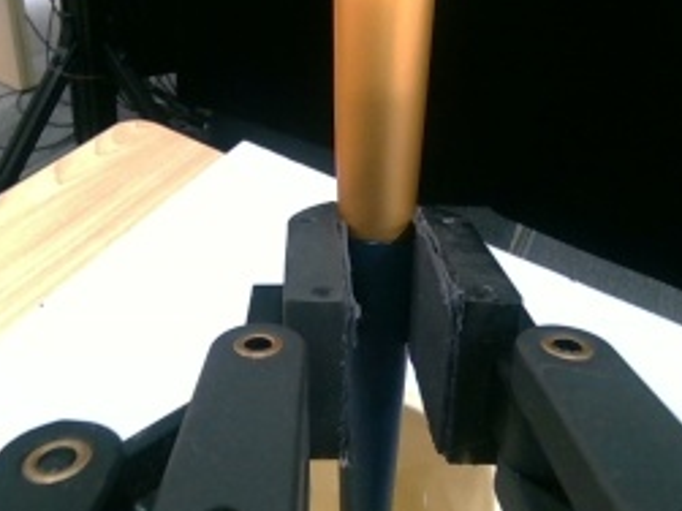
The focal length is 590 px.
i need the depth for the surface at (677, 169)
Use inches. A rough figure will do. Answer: I'd say 30 in.
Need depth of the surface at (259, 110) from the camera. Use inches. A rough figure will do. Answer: 50 in or so.
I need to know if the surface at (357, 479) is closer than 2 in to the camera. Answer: No
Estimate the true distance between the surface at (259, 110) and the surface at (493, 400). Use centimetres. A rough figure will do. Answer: Somewhere around 126 cm.
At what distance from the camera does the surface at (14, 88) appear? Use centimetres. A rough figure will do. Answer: Estimated at 161 cm.
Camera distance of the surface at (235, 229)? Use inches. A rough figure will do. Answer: 14 in, roughly.
